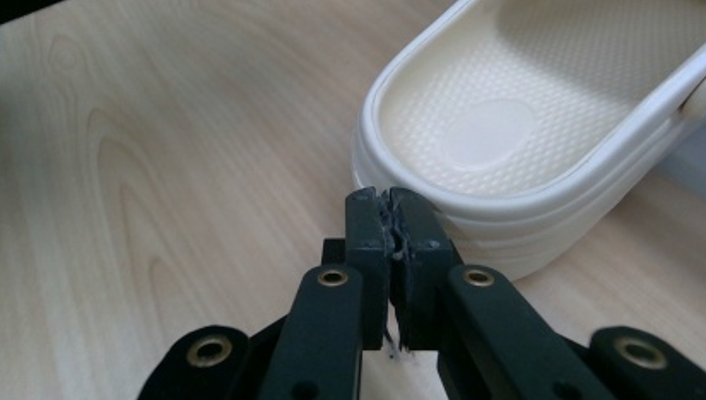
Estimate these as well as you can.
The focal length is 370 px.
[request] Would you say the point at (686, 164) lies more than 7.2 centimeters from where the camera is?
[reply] Yes.
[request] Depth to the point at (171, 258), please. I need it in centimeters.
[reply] 16.2
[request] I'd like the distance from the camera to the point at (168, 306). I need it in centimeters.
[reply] 15.0
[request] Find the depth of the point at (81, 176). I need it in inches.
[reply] 7.6
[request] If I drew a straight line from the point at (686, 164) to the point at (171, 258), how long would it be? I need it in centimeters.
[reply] 22.3
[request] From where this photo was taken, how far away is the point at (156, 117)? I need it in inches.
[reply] 8.3
